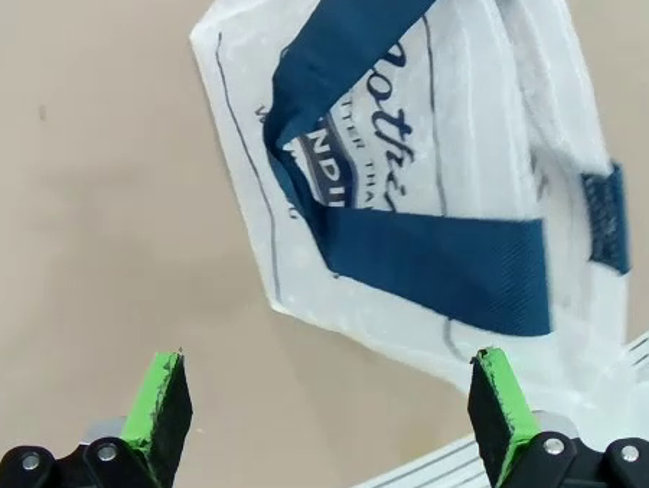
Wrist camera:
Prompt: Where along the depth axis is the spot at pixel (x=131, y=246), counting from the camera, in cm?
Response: 39.7cm

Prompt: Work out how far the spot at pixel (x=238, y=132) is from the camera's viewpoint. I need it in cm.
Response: 40.8cm

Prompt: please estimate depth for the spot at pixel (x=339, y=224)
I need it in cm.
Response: 27.8cm

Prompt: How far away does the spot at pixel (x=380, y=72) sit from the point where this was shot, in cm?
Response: 21.9cm

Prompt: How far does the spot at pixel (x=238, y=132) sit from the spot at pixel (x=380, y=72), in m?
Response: 0.211m

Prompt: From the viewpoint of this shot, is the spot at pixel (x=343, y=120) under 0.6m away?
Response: yes

